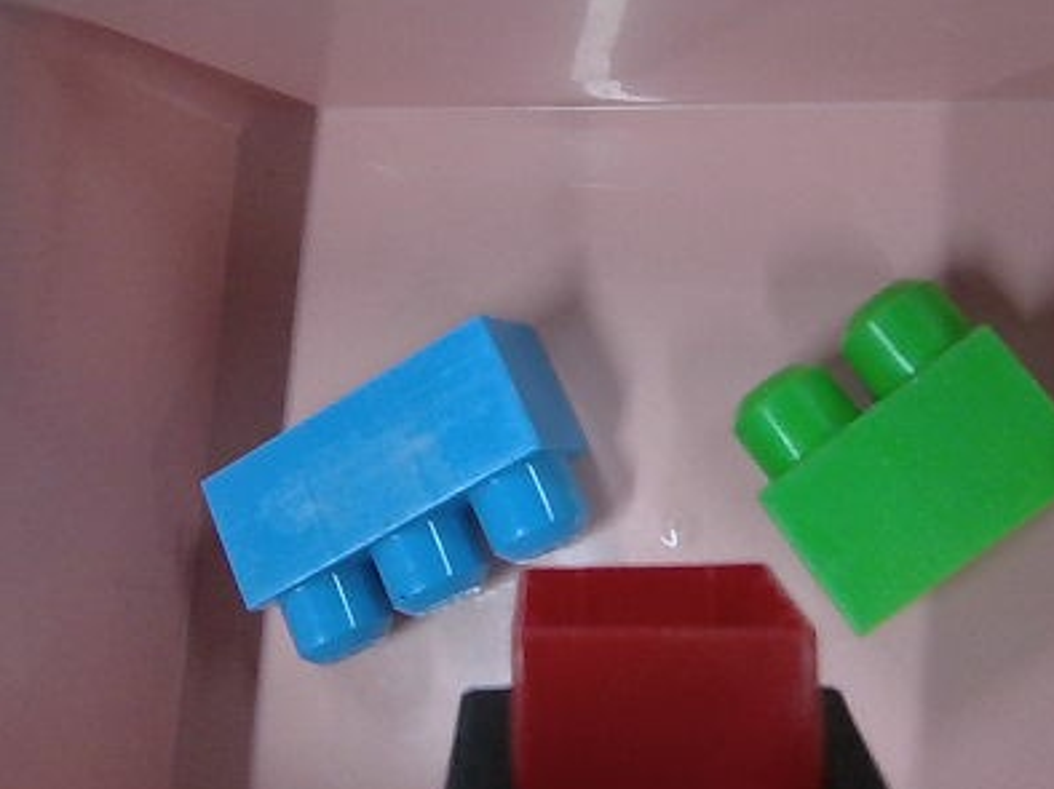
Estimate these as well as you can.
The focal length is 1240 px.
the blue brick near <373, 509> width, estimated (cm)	5.8
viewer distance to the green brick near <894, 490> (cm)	26.8
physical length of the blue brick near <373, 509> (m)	0.099
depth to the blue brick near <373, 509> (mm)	317
